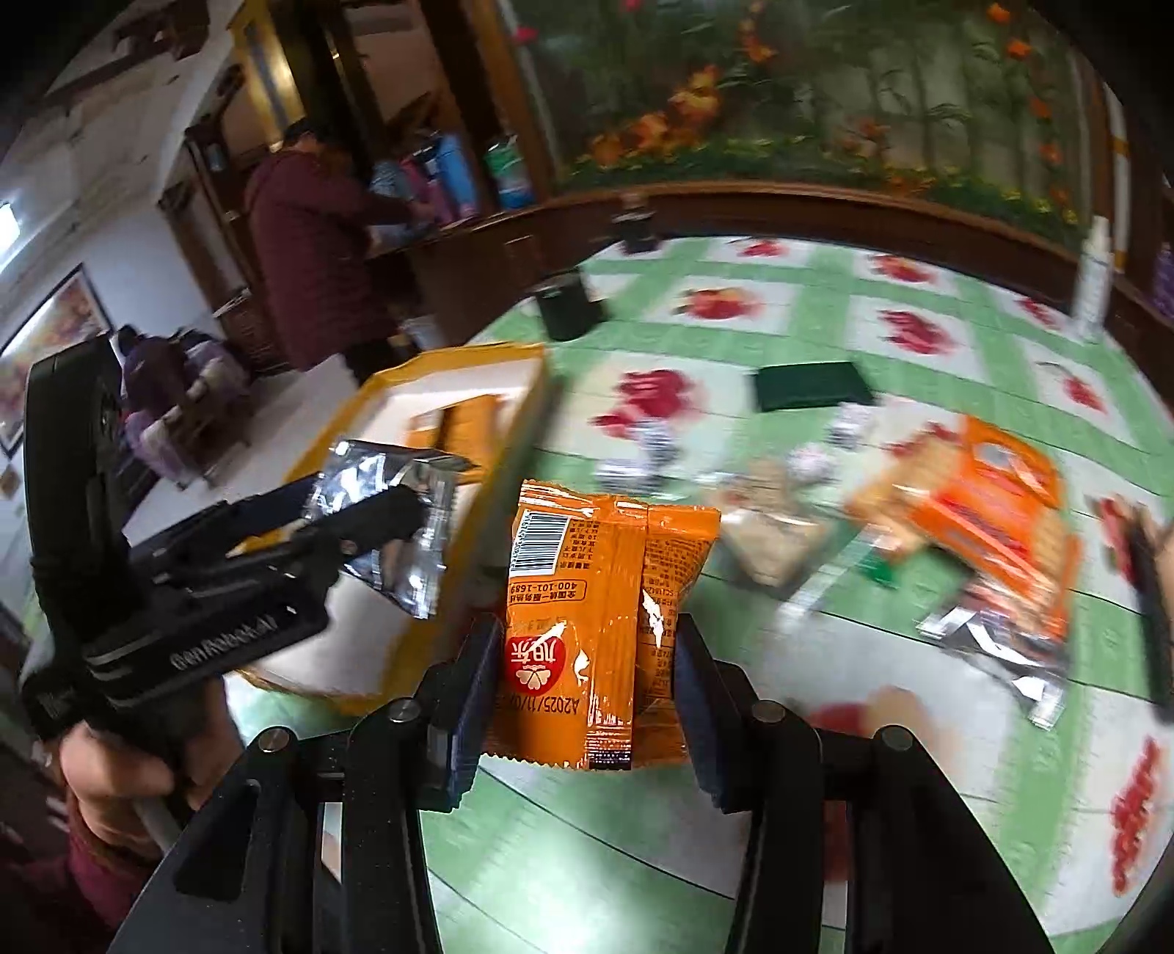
1. Can you estimate how wide the orange packet at (577, 558) actually is?
Approx. 3.3 centimetres.
